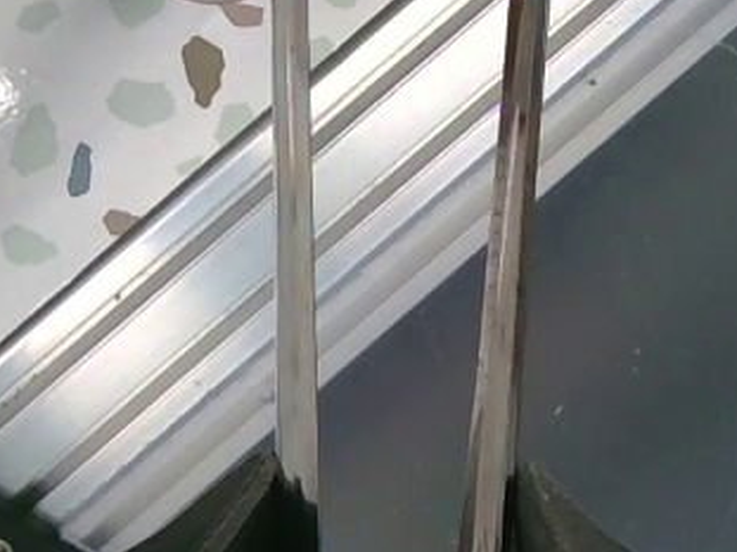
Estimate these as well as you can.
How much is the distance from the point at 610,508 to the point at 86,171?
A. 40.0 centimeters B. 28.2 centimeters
B. 28.2 centimeters
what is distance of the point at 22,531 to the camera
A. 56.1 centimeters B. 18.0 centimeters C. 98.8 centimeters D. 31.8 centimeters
D. 31.8 centimeters
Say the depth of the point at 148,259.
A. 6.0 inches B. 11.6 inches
B. 11.6 inches
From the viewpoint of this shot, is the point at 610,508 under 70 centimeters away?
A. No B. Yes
B. Yes
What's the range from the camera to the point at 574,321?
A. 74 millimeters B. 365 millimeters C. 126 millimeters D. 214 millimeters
B. 365 millimeters
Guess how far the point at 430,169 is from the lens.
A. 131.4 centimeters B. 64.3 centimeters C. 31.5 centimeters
C. 31.5 centimeters
